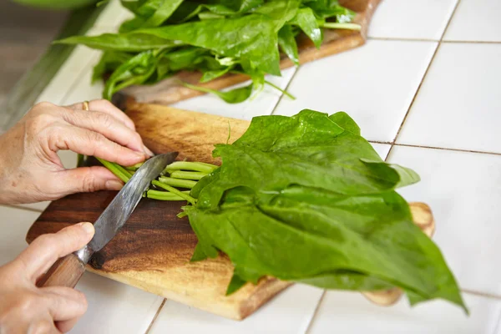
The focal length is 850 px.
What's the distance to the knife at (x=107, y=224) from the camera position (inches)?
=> 25 in
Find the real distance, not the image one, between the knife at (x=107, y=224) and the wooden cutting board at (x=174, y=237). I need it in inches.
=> 2 in
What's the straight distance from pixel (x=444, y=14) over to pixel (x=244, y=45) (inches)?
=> 7 in
